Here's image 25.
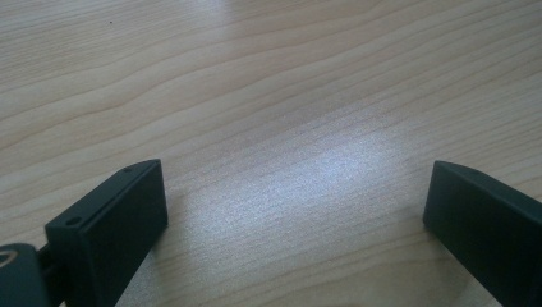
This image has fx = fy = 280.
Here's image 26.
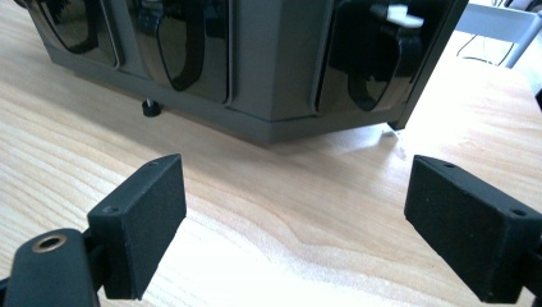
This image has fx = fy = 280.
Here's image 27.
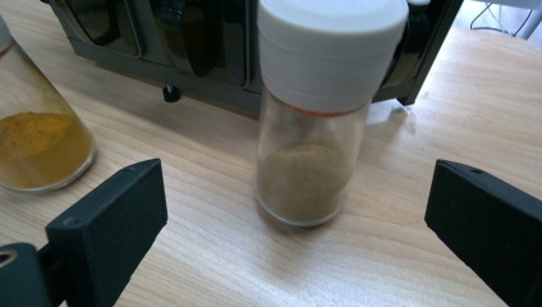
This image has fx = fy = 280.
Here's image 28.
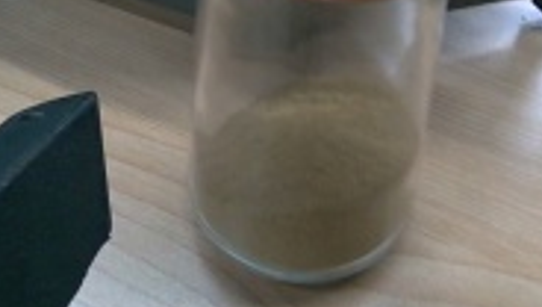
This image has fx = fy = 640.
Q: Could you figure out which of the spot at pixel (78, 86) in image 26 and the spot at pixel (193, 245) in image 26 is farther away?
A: the spot at pixel (78, 86) in image 26
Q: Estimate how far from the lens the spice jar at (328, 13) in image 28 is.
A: roughly 11.9cm
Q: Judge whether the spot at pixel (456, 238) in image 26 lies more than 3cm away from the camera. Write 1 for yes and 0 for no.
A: 1
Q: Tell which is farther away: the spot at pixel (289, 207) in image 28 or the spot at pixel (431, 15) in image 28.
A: the spot at pixel (289, 207) in image 28
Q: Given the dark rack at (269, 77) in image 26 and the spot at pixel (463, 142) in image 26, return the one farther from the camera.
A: the spot at pixel (463, 142) in image 26
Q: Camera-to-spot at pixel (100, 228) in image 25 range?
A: roughly 5.7cm
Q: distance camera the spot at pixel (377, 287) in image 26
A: roughly 16.6cm
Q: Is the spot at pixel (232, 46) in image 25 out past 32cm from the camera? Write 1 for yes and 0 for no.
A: 0
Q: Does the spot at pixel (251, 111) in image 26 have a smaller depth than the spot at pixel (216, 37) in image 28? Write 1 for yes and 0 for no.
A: 0
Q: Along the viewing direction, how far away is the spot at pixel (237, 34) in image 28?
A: roughly 13.1cm
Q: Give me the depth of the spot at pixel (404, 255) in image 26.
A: roughly 18.1cm
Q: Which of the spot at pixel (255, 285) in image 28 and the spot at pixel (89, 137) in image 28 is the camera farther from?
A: the spot at pixel (255, 285) in image 28
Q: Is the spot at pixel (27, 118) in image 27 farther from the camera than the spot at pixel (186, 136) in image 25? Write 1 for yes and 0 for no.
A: 1
